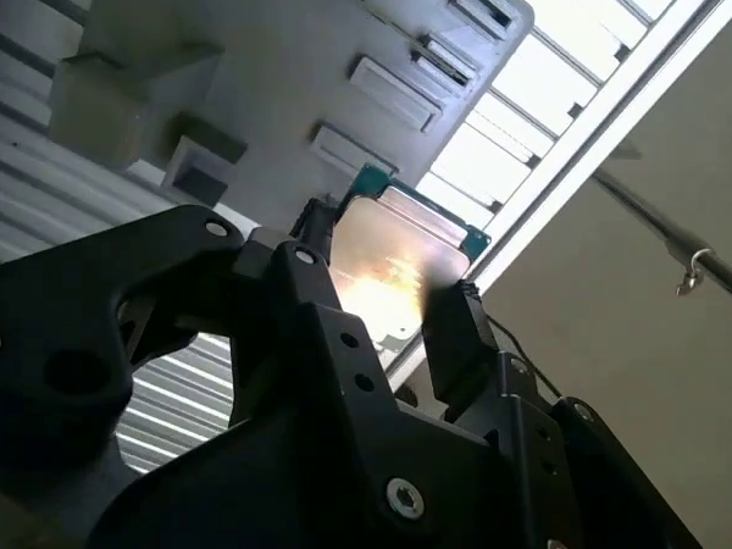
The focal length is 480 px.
What's the as-the-crow-flies distance from the point at (305, 222) to the cpu seen at (393, 261) in centimeters? Reply in plain English.
Answer: About 3 centimetres apart.
Taking the point at (84, 89) as the closer one, how much farther is the point at (675, 279) in centimeters? Reply in plain English.
Answer: The gap is 113 centimetres.
Between the point at (702, 178) and the point at (675, 279), how far is it in centimeters? Reply in plain English.
Answer: About 29 centimetres.
distance the point at (711, 22) and the point at (84, 89)
Answer in centimeters. Reply in plain English.
Answer: Just about 33 centimetres.
Between the point at (702, 178) and the cpu seen at (393, 261), which is at greater depth? Reply in plain English.
Answer: The point at (702, 178), I'd say.
If I'm looking through this camera, how far away is the point at (711, 22) in centimeters? Reply in plain English.
Answer: Maybe 28 centimetres.
Which is the closer of the two, the point at (305, 222) or the point at (401, 417)? Reply in plain English.
Answer: The point at (401, 417) sits closer.
